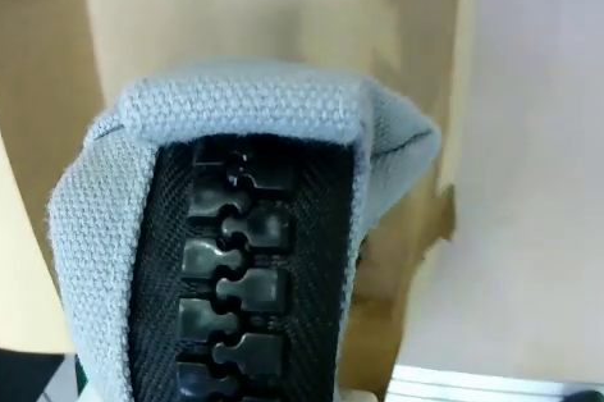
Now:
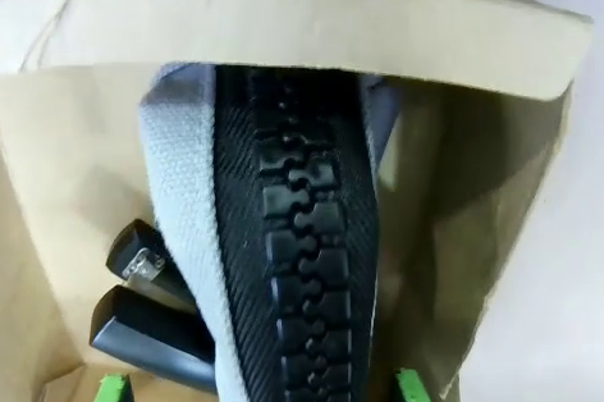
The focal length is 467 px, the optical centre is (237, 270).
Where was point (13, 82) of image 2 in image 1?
out of view
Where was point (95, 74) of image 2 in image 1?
out of view
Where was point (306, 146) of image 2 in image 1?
moved
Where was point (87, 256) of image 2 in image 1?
hidden
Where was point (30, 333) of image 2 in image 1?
hidden
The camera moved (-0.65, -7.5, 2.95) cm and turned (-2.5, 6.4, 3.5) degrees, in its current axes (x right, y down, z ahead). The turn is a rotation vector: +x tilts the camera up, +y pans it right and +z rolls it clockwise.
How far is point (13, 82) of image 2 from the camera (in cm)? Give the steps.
In image 1: out of view, so can't triangulate
Depth ≈ 16.2 cm
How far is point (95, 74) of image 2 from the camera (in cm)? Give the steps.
In image 1: out of view, so can't triangulate
Depth ≈ 15.9 cm
